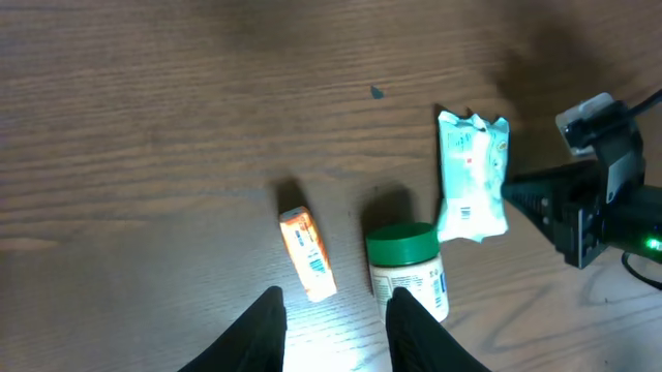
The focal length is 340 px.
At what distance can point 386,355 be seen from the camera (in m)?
0.35

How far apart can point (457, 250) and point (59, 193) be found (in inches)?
15.10

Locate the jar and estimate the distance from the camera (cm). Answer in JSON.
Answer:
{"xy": [409, 271], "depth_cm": 28.4}

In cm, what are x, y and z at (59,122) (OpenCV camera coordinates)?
(-23.2, -5.4, 28.1)

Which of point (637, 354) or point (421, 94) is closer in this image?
point (421, 94)

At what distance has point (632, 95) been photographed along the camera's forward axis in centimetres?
41.1

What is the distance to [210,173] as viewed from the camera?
309 mm

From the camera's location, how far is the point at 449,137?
0.33 m

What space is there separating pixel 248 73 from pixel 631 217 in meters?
0.34

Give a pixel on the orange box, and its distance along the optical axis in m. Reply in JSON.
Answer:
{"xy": [307, 253], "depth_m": 0.278}

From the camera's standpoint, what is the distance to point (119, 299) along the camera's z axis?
0.972ft

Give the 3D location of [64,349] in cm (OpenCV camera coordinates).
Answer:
(-23.3, 14.2, 28.9)

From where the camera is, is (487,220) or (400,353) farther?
(487,220)

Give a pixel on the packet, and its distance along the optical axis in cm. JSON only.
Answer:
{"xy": [471, 176], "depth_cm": 34.5}

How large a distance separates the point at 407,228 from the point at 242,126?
0.593ft

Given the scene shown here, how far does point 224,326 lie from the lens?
0.32 meters

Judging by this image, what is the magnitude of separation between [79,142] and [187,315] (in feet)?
0.59

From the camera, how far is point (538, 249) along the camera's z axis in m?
0.39

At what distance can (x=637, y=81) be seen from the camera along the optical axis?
1.351 ft

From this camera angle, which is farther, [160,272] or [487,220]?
[487,220]
